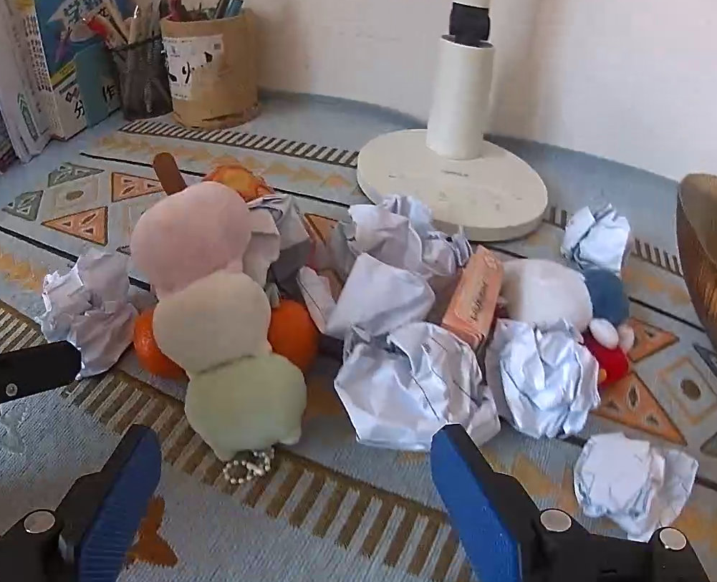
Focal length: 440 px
Compute the depth difference, the spot at pixel (386, 70) minus the spot at pixel (45, 575). I need it in cm. Number only. Answer: 35.6
Give me the depth of the spot at pixel (401, 513). I need it in cm. Number only. Answer: 16.5
Now find how far the spot at pixel (45, 575) is from the spot at pixel (53, 465). I need it in cm. Number only. Answer: 14.7
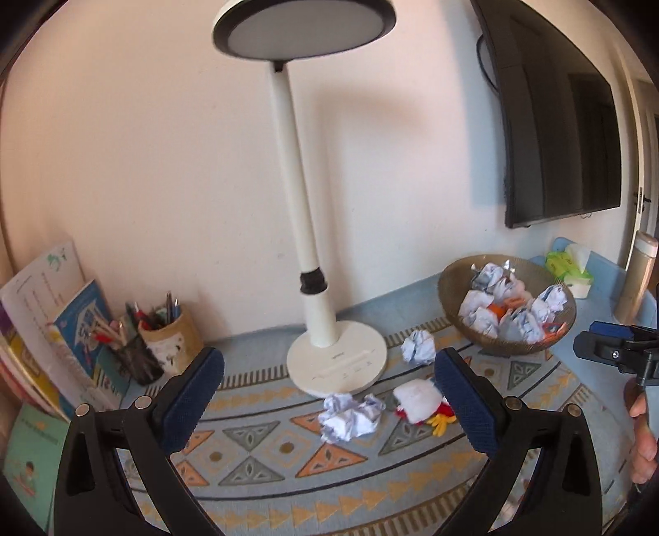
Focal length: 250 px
Compute the depth difference, the spot at pixel (257, 313) minus the spot at pixel (366, 105). I need it in cm. Number only. Answer: 11.4
Give me the depth of the spot at pixel (334, 493). I need it in cm. Number only. Answer: 19.8
Now find how far the spot at pixel (366, 105) is from the spot at pixel (247, 440). I need it in cm. Number only. Answer: 51.0
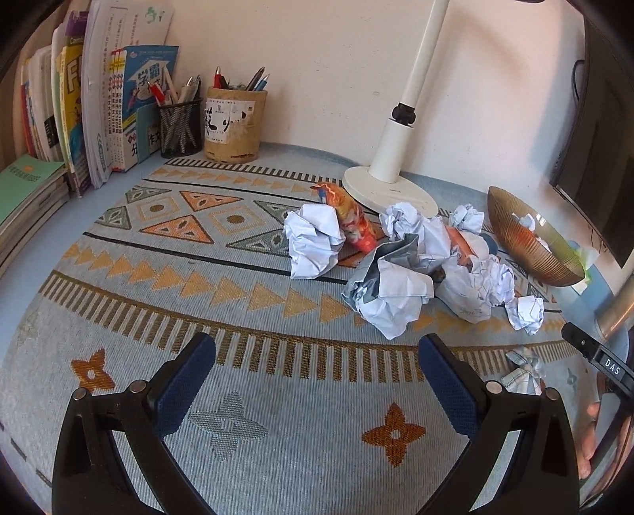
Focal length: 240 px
Compute the depth difference, the spot at pixel (436, 364) minus the spot at pixel (172, 393). I need it in cm. Number only. Answer: 2.1
Give me the depth of the spot at pixel (169, 172). I need it in cm. Number only. Answer: 29.7
Now find how far the spot at pixel (436, 364) is from the spot at pixel (172, 393). I need it in cm. Number only. Answer: 9.9
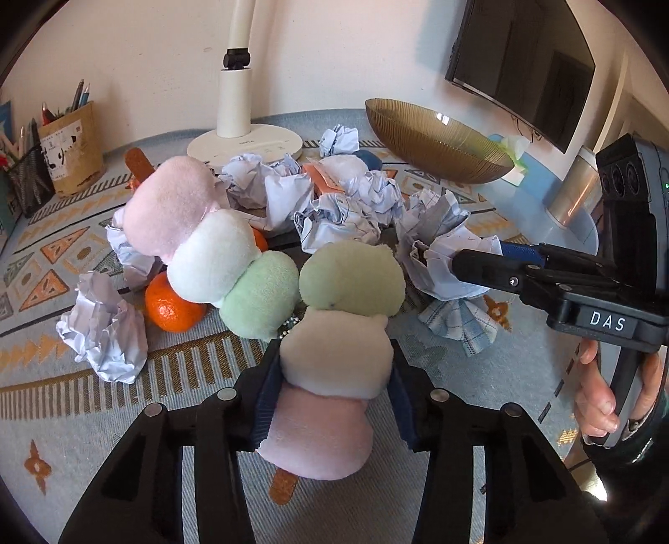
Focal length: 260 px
Compute the depth difference, the spot at pixel (455, 380) minus the spot at pixel (336, 315). I need it in cm. Number only. Answer: 4.6
Give me the depth of the spot at pixel (477, 328). I need it in cm. Number only. Answer: 16.4
Now find how far the spot at pixel (271, 270) is from the spot at pixel (455, 380). I need it in cm. Number only. Answer: 13.8
